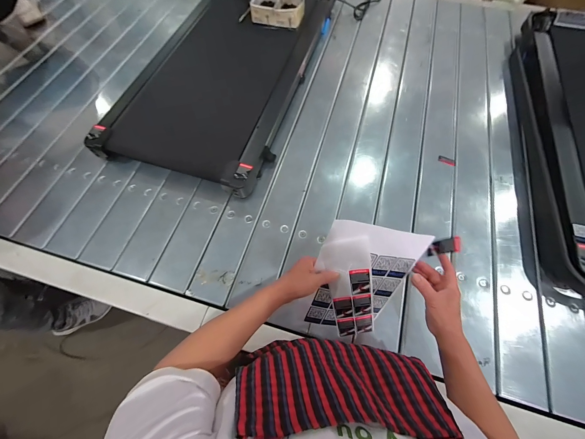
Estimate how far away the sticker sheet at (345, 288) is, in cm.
49.8
